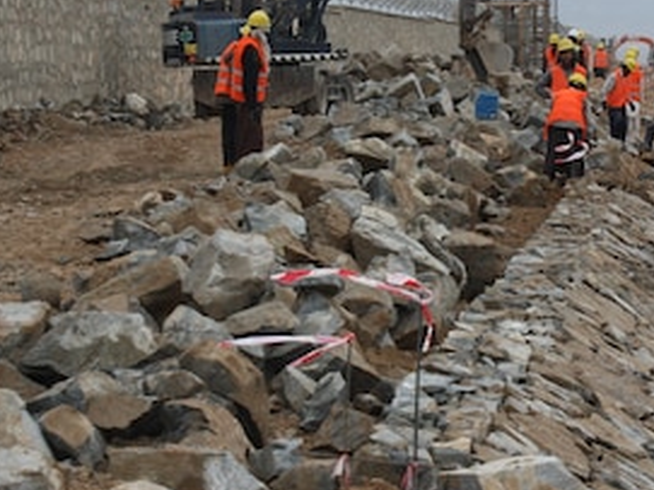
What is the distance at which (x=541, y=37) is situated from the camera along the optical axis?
3518 centimetres

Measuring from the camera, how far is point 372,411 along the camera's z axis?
20.6 feet

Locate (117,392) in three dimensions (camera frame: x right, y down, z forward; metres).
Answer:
(-0.82, 0.58, 5.79)

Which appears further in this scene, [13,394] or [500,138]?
[500,138]

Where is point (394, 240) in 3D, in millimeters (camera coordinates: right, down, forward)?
(423, -30, 9060)

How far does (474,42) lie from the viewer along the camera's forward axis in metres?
23.7

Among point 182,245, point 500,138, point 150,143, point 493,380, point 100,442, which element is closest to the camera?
point 100,442

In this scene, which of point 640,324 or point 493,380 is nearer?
point 493,380

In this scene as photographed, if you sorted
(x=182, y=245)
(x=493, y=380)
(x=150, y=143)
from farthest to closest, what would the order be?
(x=150, y=143)
(x=182, y=245)
(x=493, y=380)

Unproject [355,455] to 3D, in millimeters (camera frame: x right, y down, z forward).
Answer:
(110, 783, 5446)

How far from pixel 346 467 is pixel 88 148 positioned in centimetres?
1535

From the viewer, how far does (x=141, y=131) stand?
23.4 meters

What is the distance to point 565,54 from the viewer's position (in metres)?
16.7

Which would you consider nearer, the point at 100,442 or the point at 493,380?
the point at 100,442

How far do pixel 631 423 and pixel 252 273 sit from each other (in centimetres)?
207

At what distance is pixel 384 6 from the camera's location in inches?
1762

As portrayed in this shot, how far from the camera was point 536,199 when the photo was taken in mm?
13895

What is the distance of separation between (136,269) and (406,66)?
1988 cm

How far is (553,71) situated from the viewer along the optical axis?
17.2 metres

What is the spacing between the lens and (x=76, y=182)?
1619cm

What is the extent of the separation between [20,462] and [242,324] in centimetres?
216

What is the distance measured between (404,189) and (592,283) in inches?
68.1

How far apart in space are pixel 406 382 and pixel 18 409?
173 cm
